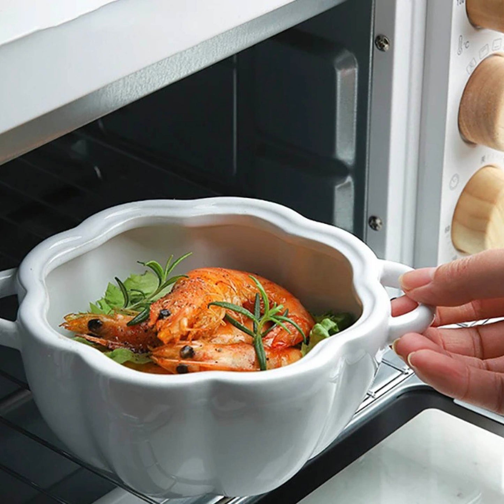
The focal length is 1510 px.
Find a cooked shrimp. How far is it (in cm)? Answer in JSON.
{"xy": [214, 288], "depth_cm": 60.9}
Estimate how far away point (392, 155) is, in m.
0.720
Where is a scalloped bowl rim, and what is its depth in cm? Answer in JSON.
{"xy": [187, 211], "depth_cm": 64.9}
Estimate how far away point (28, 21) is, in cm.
52.2
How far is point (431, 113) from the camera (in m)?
0.724
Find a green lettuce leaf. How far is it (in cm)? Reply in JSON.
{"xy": [117, 297], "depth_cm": 64.4}
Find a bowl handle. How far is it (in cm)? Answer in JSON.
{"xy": [410, 318], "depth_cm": 60.4}
